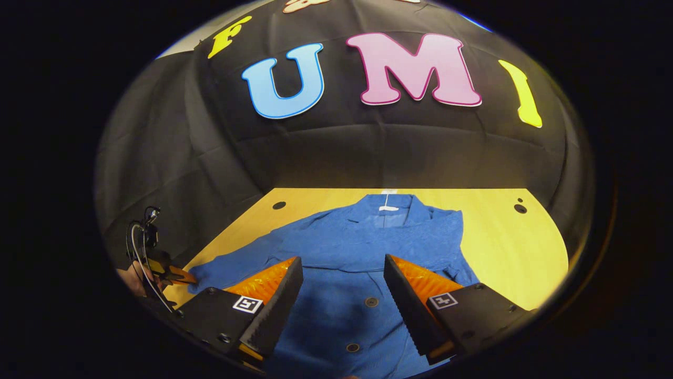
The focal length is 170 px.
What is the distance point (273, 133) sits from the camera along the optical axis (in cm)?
57.3

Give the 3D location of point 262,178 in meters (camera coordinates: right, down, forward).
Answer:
(-0.371, -0.085, 0.764)

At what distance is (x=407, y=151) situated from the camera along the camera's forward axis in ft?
1.593

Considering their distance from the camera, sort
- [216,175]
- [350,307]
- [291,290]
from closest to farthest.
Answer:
[291,290], [350,307], [216,175]

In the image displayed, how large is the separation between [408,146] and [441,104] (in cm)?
18.9

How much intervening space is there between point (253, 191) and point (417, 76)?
0.919 metres

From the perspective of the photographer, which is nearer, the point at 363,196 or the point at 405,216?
the point at 405,216

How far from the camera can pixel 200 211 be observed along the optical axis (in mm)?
681

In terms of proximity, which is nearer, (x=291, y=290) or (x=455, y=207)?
(x=291, y=290)

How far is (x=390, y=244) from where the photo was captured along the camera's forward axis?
32.1cm

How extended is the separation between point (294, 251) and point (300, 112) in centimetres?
47.7

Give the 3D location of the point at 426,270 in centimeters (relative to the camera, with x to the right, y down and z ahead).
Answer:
(6.6, 6.5, 10.3)

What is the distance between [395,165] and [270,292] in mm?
536

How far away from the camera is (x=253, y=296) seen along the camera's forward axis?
7.3 centimetres

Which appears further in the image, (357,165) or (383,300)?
(357,165)

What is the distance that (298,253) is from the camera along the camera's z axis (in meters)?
0.349

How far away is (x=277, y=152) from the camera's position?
2.067ft

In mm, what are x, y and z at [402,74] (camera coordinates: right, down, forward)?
(174, -370, 326)

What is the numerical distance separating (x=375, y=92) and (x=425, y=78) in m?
0.158

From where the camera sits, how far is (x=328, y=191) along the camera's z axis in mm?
660

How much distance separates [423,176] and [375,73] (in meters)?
0.400

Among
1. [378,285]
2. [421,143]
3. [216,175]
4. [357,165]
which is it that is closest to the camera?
[378,285]

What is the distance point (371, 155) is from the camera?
0.535 metres
